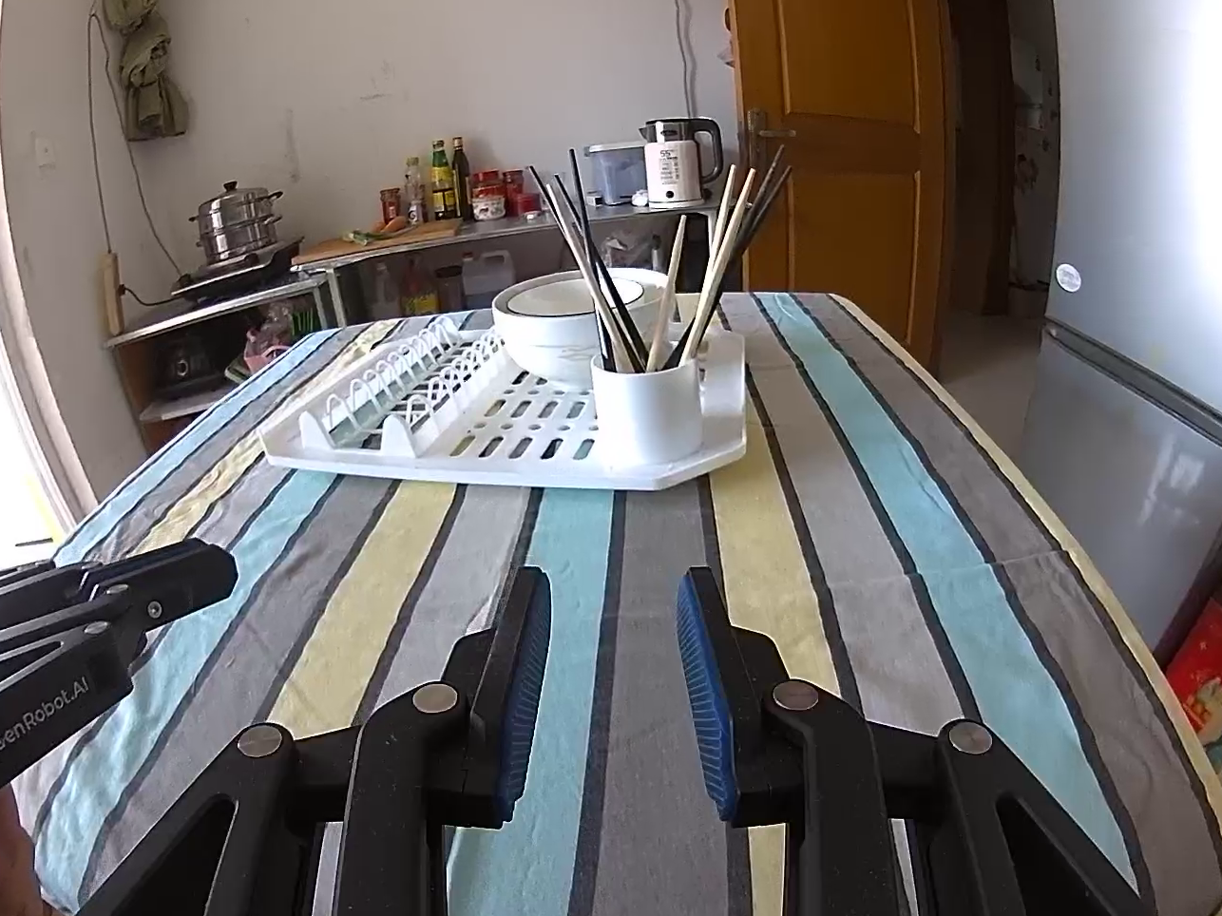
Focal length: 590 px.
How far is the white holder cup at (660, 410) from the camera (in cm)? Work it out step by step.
Real span ≈ 6.4 cm
Opposite edges: (597, 415), (700, 407)
Apparent span = √((700 − 597)² + (415 − 407)²) = 103 px
Distance from the camera = focal length × real span / apparent span = 590 × 6.4 / 103 = 36.7 cm
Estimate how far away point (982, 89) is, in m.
2.234
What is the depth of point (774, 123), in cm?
142.4
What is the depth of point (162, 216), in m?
1.439
